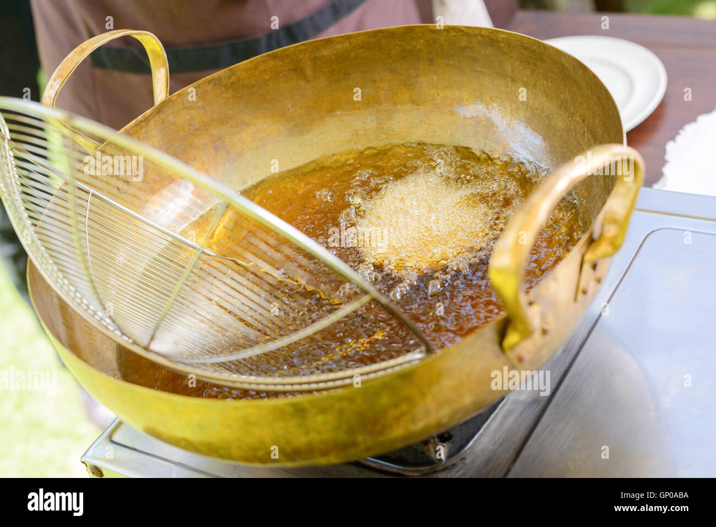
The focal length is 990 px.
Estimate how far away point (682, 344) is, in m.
0.647
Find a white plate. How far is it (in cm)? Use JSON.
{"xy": [622, 73], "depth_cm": 95.4}
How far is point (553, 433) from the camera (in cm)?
61.2
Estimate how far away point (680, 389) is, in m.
0.625
